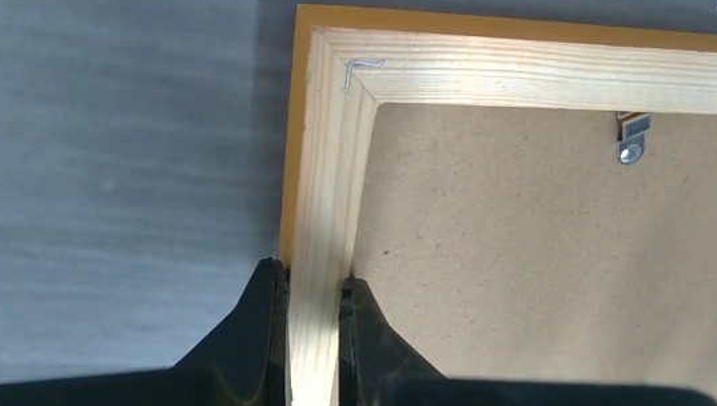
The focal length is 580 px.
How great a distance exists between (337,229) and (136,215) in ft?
0.164

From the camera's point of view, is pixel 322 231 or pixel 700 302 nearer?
pixel 322 231

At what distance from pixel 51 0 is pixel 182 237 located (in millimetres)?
62

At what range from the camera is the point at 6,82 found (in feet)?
0.383

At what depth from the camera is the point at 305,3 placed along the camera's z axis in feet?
0.406

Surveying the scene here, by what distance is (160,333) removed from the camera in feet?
0.525

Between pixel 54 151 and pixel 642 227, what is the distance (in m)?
0.161

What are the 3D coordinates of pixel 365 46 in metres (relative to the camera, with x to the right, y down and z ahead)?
(0.001, -0.031, 0.116)

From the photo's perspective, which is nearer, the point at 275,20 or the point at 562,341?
the point at 275,20

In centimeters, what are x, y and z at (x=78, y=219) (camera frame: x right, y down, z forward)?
(-6.8, 0.4, 13.6)

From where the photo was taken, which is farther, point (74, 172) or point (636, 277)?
point (636, 277)

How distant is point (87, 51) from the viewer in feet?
0.387

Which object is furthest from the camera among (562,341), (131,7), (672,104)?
(562,341)

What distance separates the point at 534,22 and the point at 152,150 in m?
0.093

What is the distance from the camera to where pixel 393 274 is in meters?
0.160

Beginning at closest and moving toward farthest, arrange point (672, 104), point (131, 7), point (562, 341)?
point (131, 7) < point (672, 104) < point (562, 341)

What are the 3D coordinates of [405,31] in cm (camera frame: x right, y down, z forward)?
(0.9, -3.4, 11.7)

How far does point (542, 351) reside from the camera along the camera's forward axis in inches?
7.48

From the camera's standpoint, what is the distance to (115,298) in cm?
15.0

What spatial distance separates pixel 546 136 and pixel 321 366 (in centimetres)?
8.4

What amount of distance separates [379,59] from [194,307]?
0.086 m

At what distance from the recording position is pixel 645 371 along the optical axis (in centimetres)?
20.7

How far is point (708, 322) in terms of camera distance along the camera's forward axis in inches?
7.98
